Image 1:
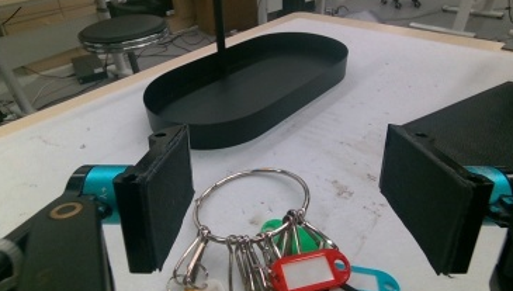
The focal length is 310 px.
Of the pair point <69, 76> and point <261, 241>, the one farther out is point <69, 76>.
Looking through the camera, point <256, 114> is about 12 in away.
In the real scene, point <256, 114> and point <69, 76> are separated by 87 in, point to point.
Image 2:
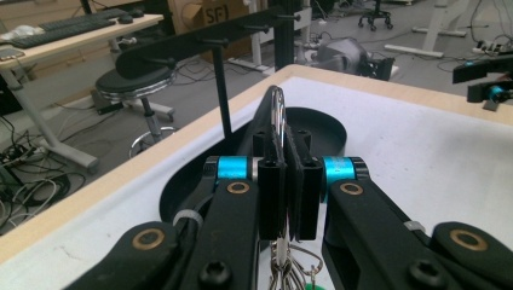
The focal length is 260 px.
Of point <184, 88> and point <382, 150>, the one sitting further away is point <184, 88>.
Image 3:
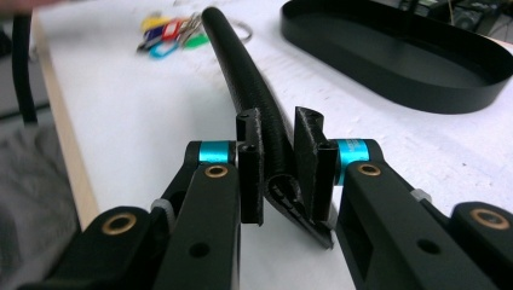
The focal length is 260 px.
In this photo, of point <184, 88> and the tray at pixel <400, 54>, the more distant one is the tray at pixel <400, 54>.
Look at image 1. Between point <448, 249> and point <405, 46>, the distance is 20 in.
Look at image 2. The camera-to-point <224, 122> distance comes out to 14 in.
